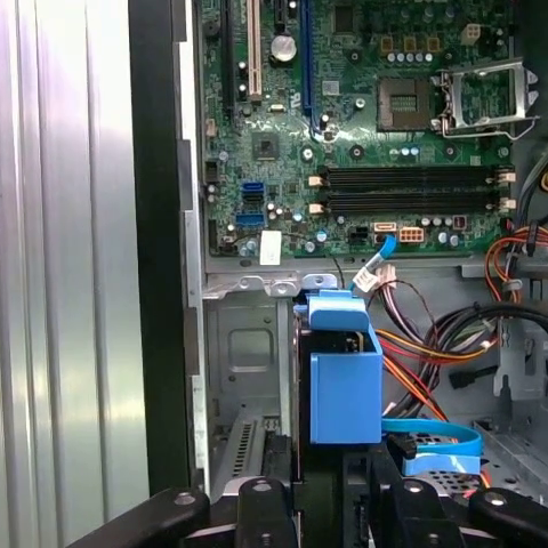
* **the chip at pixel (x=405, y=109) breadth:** 4.1 centimeters.
